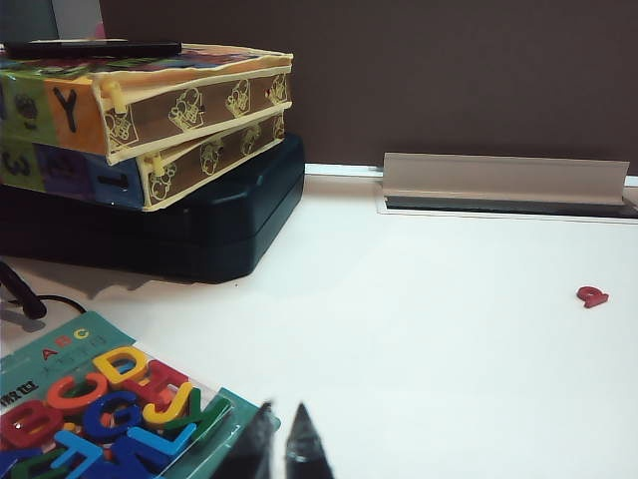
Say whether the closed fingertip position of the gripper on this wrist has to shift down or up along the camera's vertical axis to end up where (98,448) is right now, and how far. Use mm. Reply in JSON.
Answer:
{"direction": "down", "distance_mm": 67}

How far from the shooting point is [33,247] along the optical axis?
466mm

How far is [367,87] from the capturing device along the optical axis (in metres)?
0.673

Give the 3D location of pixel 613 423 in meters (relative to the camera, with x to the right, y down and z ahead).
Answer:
(0.191, 0.122, 0.303)

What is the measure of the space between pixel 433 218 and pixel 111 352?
433mm

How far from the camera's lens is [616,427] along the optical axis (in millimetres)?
300

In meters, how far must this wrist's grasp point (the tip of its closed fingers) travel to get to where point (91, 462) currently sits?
0.180

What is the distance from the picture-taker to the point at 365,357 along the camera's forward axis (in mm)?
354

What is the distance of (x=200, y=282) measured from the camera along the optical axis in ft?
1.452

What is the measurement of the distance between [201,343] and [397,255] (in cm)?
23.8

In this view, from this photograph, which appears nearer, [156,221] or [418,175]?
[156,221]

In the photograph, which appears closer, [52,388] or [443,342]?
[52,388]

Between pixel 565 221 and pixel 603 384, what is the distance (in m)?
0.326

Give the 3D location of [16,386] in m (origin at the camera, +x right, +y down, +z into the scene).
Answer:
(-0.189, 0.088, 0.275)

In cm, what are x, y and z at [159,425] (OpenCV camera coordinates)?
(-9.1, 9.9, 24.5)

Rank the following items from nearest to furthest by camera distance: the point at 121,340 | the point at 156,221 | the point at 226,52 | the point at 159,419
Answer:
the point at 159,419, the point at 121,340, the point at 156,221, the point at 226,52

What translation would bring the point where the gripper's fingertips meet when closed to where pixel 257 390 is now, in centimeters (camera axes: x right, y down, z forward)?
(-4.0, 6.8, 22.5)

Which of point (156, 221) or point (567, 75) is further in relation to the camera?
point (567, 75)

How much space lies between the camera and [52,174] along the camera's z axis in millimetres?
389

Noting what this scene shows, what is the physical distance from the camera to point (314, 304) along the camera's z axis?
415mm

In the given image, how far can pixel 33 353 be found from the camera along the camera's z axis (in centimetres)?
30.0

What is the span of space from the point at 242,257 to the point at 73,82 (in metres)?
0.203

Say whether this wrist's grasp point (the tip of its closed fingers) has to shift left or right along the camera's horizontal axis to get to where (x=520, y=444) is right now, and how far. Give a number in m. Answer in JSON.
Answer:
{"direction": "right", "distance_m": 0.131}

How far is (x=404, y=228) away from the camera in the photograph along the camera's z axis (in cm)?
57.3

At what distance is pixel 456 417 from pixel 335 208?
1.216 feet

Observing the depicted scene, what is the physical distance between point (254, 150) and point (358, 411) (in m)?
0.324

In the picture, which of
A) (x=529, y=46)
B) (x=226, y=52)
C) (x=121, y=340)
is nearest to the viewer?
(x=121, y=340)
